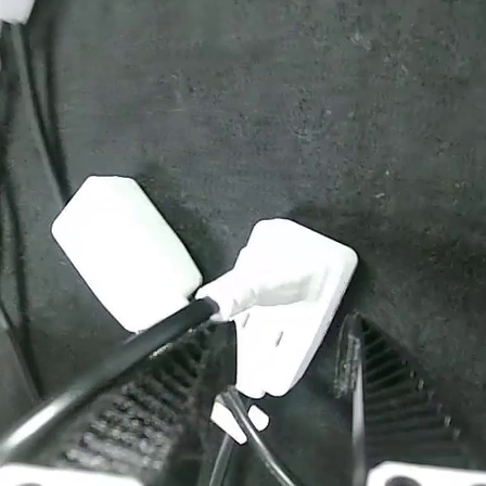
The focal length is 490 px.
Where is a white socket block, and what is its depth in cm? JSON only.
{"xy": [130, 257], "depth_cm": 16.9}
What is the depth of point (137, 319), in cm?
17.0
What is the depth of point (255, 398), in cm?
18.3
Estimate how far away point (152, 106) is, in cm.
18.3
